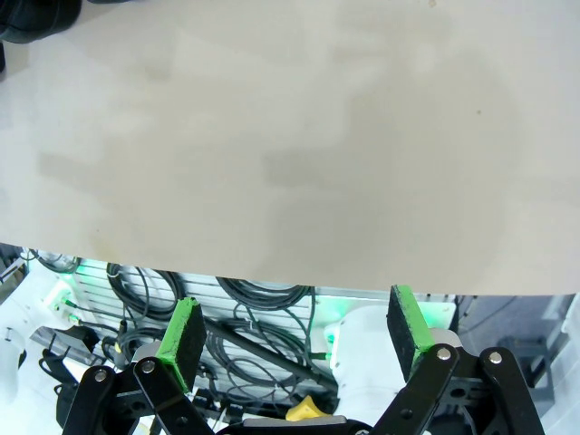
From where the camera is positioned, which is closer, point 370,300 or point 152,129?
point 152,129

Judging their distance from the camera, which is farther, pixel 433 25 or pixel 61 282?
pixel 61 282

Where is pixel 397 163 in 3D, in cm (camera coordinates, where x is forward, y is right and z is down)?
(24.8, 8.4, -5.0)

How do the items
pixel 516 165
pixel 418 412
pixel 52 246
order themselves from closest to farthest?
pixel 418 412 < pixel 516 165 < pixel 52 246

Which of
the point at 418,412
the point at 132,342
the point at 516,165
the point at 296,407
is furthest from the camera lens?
the point at 132,342

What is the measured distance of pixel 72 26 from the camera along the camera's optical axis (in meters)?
0.23

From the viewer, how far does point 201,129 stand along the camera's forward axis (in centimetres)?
26.9

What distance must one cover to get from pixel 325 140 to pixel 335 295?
0.33m

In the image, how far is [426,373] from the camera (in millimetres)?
80

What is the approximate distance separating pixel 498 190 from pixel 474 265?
0.08 meters

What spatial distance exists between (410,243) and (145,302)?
22.78 inches

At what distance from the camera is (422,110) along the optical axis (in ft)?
0.73

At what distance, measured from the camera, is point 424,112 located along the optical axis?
22.2cm

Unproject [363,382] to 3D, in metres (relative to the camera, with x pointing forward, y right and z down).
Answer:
(0.409, 0.100, 0.214)

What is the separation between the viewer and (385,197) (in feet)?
0.87

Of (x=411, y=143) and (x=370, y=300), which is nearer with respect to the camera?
(x=411, y=143)

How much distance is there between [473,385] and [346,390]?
1.245ft

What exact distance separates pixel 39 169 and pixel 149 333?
0.46m

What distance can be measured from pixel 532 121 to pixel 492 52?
0.211ft

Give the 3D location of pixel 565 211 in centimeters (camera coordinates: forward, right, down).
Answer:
(22.6, 25.3, -1.4)

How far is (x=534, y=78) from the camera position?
182 mm

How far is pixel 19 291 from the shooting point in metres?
0.61

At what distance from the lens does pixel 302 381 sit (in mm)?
669
